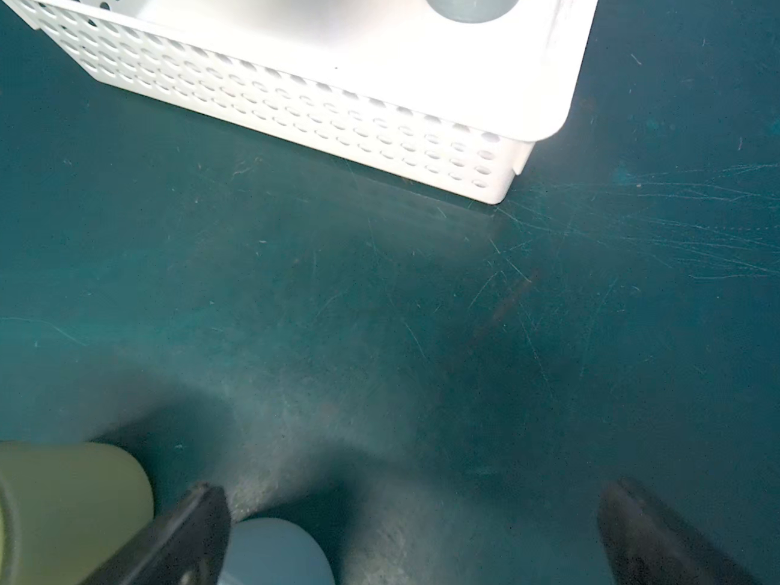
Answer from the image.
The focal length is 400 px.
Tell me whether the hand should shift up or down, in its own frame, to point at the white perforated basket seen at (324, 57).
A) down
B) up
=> B
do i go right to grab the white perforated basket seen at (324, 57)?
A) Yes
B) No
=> B
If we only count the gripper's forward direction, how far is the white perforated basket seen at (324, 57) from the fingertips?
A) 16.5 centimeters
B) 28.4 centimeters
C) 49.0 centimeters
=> B
